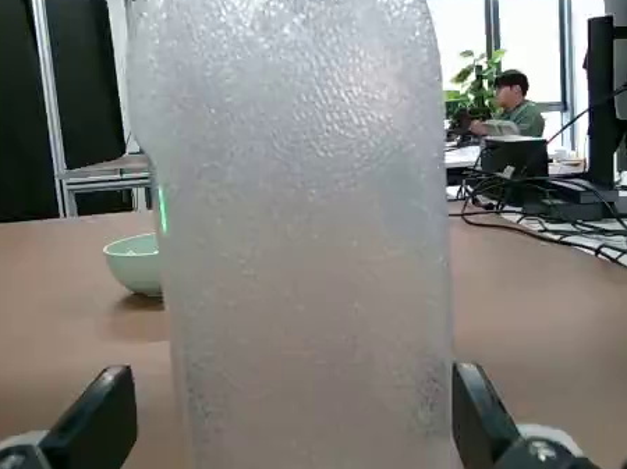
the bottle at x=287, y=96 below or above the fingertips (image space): above
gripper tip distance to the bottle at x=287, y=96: 8.2 centimeters
